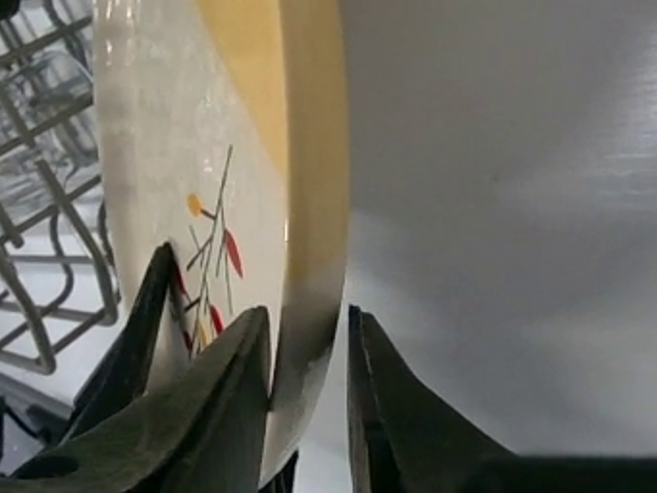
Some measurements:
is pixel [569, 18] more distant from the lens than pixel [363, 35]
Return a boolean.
false
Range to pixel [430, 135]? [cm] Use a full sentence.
The depth of pixel [430, 135] is 23.4 centimeters.
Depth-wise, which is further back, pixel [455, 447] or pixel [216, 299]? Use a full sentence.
From the camera's viewpoint, the farther of pixel [455, 447] and pixel [216, 299] is pixel [216, 299].
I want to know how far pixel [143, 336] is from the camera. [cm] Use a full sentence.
Pixel [143, 336] sits 22.7 centimeters from the camera.
